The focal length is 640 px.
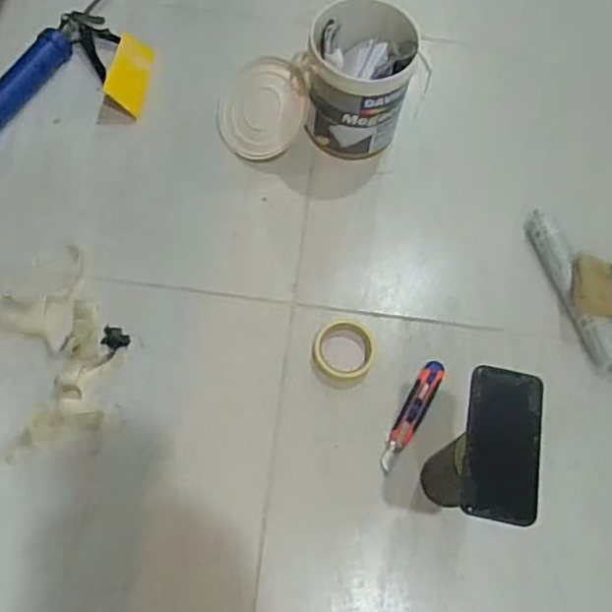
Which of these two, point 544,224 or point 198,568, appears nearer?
point 198,568

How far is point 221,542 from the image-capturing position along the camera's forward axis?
0.910 meters

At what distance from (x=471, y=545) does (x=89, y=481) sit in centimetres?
55.2

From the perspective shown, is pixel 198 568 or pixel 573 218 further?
pixel 573 218

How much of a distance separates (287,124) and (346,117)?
0.112m

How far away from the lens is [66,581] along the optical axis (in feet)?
2.781

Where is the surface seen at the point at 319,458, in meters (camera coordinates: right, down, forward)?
(0.020, 0.229, 0.960)

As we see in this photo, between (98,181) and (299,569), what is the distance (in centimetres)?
71.2

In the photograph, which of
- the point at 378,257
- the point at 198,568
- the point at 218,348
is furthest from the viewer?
the point at 378,257

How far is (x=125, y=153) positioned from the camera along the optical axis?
1.123 meters

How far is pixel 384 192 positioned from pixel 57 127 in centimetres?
59.5

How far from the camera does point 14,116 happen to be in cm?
113.9

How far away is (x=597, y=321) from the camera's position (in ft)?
3.293

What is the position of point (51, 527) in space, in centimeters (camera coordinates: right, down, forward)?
(-34.8, 30.4, 87.4)

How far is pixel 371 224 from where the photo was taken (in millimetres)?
1118

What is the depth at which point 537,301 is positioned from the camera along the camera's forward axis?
1.048 metres

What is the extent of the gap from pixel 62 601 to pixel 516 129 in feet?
3.410

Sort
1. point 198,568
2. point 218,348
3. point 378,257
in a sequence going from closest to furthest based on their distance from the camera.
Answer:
point 198,568 → point 218,348 → point 378,257

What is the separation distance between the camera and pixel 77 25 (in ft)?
3.895

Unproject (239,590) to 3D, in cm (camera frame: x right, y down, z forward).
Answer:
(-9.2, 39.4, 88.4)

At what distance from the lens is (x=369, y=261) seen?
3.616ft

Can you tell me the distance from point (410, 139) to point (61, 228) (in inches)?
24.25

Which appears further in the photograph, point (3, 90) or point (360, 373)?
point (3, 90)
